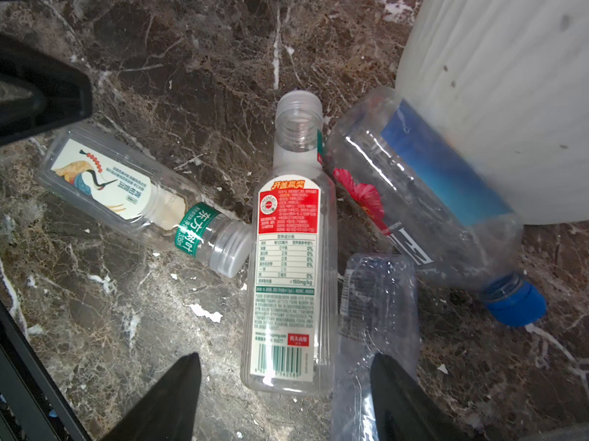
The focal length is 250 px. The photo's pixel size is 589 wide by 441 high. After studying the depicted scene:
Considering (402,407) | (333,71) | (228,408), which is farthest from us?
(333,71)

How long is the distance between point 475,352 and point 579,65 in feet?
0.630

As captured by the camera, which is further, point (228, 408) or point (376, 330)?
point (228, 408)

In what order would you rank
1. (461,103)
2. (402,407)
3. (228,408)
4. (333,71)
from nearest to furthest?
(402,407)
(461,103)
(228,408)
(333,71)

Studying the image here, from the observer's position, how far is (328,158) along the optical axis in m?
0.196

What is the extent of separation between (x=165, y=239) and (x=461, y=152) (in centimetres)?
21.7

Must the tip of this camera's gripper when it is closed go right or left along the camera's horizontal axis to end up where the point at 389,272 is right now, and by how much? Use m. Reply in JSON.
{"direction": "right", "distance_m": 0.068}

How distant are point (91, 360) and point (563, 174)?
0.357m

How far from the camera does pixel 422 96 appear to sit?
185 millimetres

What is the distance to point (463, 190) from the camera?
0.166m

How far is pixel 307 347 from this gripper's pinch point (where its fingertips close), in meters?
0.053

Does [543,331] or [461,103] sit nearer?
[461,103]

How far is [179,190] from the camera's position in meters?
0.187

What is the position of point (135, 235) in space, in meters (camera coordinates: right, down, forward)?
(-0.116, 0.010, 0.174)

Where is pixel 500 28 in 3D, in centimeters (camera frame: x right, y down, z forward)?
(9.1, -8.0, 11.7)

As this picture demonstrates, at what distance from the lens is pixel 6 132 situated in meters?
0.073

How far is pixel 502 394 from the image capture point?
200 mm

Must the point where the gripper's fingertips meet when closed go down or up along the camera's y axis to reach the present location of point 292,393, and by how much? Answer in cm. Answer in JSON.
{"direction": "down", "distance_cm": 3.7}

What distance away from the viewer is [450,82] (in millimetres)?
155

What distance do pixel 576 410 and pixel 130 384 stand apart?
1.184ft

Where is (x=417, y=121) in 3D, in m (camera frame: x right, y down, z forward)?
(0.084, -0.063, 0.176)

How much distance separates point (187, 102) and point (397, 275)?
241 mm

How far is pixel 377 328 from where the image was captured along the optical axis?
16.1cm

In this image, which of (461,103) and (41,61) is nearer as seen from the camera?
(41,61)

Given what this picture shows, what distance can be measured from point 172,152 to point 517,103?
25.3 centimetres

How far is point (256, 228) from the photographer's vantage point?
0.169m

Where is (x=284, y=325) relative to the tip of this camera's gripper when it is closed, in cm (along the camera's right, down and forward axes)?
(-0.1, 0.5, 5.2)
